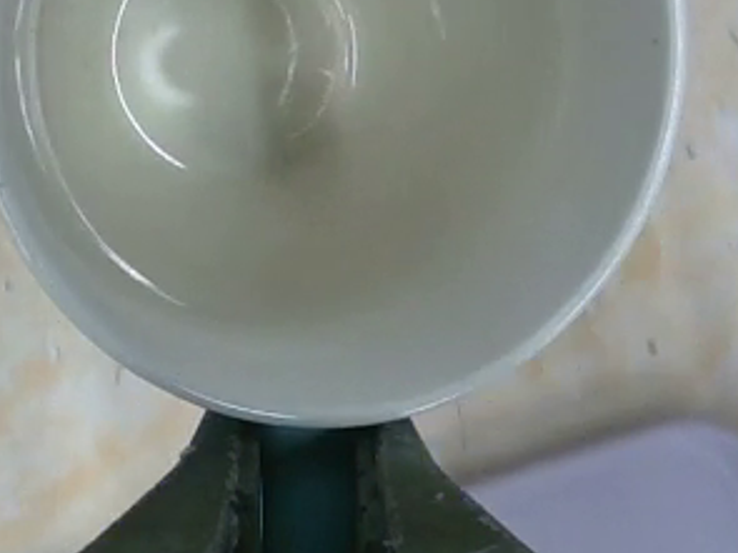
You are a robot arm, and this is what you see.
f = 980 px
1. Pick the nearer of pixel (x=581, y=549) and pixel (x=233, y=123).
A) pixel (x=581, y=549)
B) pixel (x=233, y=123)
B)
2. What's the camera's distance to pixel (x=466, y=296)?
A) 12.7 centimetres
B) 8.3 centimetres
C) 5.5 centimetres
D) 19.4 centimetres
A)
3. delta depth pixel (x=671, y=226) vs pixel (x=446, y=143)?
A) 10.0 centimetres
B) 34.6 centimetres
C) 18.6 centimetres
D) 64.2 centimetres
C)
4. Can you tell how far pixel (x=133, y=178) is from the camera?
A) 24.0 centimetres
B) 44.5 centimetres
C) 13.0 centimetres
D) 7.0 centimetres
C)
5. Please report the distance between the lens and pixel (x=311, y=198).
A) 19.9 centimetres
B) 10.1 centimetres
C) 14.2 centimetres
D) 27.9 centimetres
C)
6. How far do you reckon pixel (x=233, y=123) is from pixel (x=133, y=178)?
1.9 centimetres
